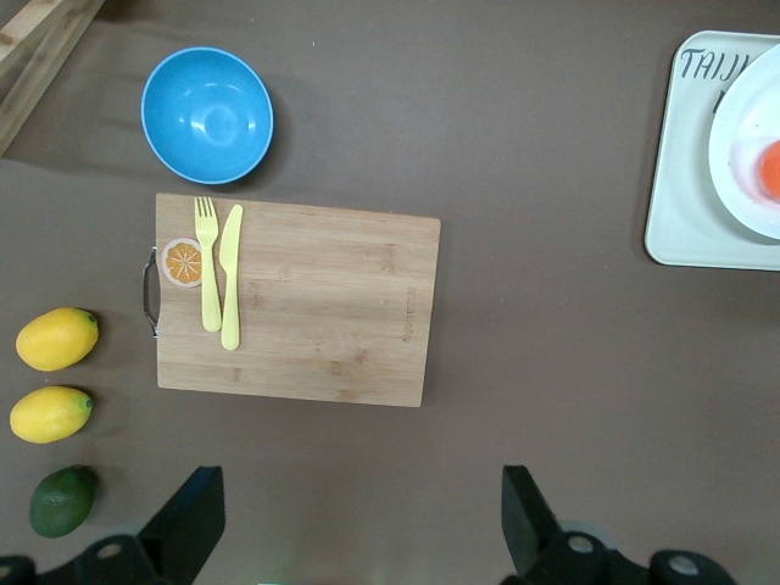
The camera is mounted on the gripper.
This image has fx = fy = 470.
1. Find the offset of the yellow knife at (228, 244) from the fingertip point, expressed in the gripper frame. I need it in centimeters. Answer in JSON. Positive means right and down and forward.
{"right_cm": -18.3, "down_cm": -9.0, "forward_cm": 39.3}
